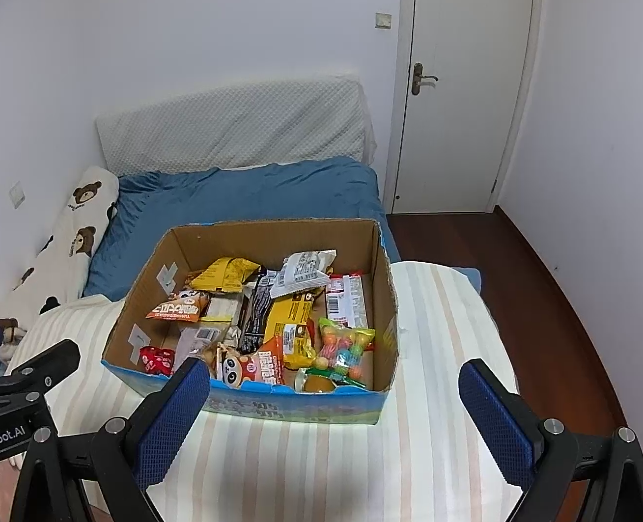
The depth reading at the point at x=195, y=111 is 133.5cm.
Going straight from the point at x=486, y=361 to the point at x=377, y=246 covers 22.0cm.
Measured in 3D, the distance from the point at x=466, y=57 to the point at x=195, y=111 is 148.0cm.
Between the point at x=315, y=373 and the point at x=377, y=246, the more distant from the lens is the point at x=377, y=246.
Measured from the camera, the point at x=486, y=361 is 35.1cm away.
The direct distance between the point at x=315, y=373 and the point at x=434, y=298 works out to 22.2cm.
